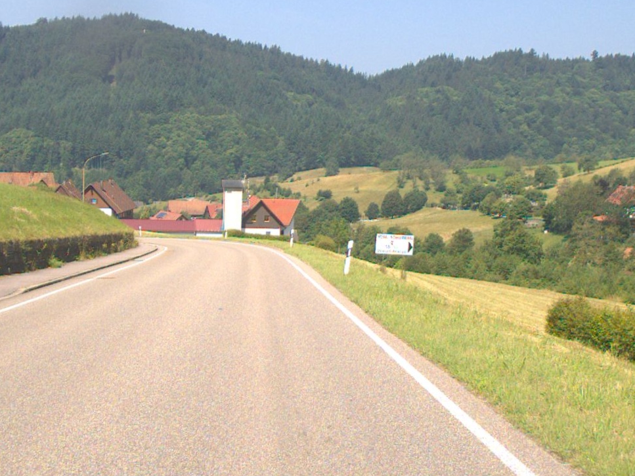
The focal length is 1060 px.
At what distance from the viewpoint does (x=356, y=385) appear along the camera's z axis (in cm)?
1015

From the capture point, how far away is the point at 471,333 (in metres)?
13.6

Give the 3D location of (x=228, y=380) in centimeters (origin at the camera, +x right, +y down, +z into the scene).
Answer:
(-88, 134, 1047)

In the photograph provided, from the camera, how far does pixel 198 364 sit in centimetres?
1162

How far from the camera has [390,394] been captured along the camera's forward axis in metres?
9.73

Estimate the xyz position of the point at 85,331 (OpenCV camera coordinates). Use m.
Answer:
(-3.28, 1.26, 14.94)

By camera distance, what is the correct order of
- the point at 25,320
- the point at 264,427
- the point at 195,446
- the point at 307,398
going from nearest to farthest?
the point at 195,446
the point at 264,427
the point at 307,398
the point at 25,320

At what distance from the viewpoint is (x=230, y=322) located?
1639 centimetres

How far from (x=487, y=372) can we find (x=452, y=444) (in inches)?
124

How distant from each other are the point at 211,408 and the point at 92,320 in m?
8.38

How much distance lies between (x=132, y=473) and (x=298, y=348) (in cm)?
654

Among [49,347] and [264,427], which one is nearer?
[264,427]

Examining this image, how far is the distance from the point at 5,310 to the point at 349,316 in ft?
20.0

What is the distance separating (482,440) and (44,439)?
122 inches

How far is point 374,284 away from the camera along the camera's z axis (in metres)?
25.1

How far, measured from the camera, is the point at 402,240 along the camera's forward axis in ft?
130

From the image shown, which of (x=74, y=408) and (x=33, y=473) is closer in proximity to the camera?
(x=33, y=473)

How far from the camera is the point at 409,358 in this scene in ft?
40.1

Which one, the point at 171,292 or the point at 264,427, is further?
the point at 171,292

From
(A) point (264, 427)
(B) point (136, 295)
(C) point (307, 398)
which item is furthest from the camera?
(B) point (136, 295)

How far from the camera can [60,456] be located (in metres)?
6.99

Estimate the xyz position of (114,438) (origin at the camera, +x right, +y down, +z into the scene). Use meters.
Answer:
(-1.47, 1.38, 7.66)

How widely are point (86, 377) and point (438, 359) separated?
13.2 ft
